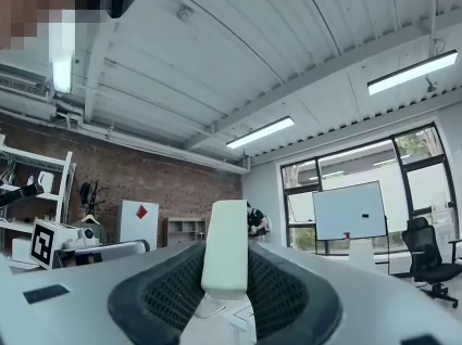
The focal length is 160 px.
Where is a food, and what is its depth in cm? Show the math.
Position in the image: (227, 238)
Edge pixels: (205, 248), (247, 249)
Apparent span = sqrt((247 - 205)**2 + (249 - 248)**2) = 42 px
Physical span ~ 2.5 cm
Distance = focal length * physical span / apparent span = 160 * 2.5 / 42 = 9.5 cm
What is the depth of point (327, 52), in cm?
141.9
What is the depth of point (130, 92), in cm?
202.3
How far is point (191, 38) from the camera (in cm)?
136.2
